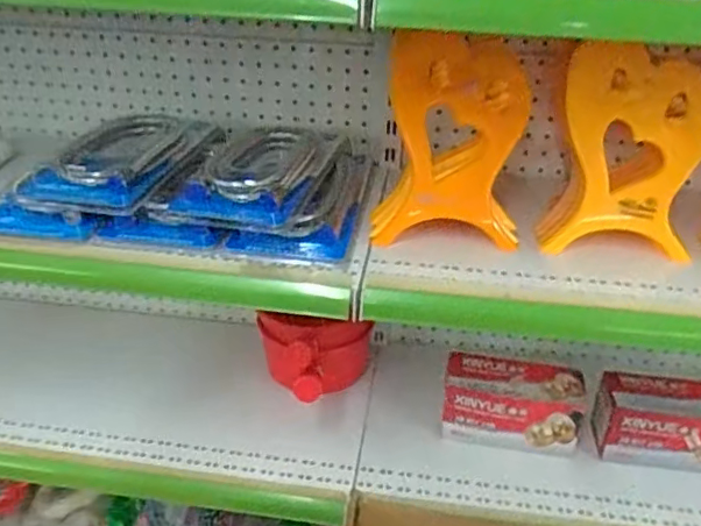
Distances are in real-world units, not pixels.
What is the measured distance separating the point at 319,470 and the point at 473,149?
18.66 inches

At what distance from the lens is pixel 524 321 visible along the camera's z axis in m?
0.639

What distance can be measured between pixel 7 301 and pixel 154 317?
1.019 feet

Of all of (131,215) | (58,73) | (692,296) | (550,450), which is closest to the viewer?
(692,296)

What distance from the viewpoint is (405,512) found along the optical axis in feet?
2.696

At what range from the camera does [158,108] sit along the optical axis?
102.8 centimetres

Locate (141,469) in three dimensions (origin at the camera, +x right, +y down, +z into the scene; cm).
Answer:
(-28.6, 28.3, 88.8)

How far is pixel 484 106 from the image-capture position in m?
0.737

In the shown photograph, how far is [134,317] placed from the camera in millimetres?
1258

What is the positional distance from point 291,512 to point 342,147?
1.651ft

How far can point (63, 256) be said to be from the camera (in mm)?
702

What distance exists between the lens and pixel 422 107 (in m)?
0.774

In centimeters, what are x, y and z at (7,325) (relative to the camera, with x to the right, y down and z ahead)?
(-66.7, 12.1, 126.3)

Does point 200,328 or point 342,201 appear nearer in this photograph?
point 342,201

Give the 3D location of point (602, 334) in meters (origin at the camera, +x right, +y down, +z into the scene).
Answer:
(0.250, 0.071, 0.645)

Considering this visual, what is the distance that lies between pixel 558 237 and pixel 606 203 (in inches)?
2.51

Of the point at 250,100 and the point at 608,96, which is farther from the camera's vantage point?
the point at 250,100

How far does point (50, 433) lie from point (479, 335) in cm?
70.5

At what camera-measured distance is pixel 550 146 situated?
95.0 cm

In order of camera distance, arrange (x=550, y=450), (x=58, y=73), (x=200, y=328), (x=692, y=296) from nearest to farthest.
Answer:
(x=692, y=296), (x=550, y=450), (x=58, y=73), (x=200, y=328)

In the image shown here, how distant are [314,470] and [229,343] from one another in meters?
0.373

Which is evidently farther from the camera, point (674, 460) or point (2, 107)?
point (2, 107)

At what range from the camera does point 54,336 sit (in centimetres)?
125.9
